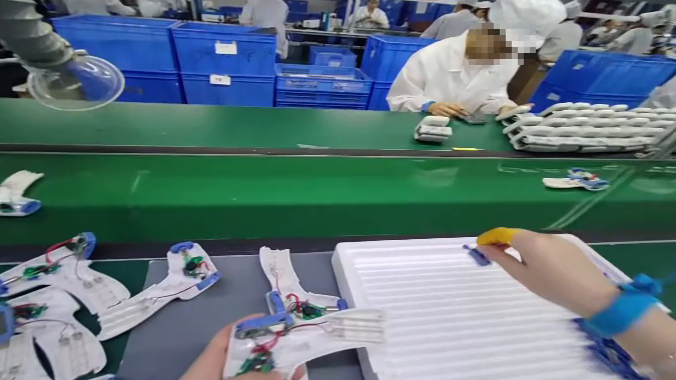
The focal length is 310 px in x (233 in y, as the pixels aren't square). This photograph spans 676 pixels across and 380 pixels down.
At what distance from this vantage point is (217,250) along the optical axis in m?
0.442

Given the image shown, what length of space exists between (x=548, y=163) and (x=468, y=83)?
1.678 ft

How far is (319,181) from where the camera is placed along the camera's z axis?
3.901 feet

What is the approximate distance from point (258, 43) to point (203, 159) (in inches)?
46.86

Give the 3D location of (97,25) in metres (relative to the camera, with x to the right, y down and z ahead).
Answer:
(-1.169, -1.069, 1.330)

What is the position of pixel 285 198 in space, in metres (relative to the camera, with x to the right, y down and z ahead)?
(-0.199, 0.039, 1.147)

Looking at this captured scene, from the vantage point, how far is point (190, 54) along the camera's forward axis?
156.7cm

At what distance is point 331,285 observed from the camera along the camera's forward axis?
422mm

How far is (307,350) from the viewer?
0.266 m

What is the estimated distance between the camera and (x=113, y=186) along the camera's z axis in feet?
2.759

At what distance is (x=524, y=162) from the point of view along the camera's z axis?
3.262 ft

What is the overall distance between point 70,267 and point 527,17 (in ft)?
4.278

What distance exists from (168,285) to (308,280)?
17.6cm

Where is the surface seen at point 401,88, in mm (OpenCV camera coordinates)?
(254, -550, 1259)

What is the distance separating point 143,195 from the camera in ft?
2.898

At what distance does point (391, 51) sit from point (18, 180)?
1951 millimetres

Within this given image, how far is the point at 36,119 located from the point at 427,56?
132.4cm

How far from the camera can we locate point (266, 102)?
6.449ft
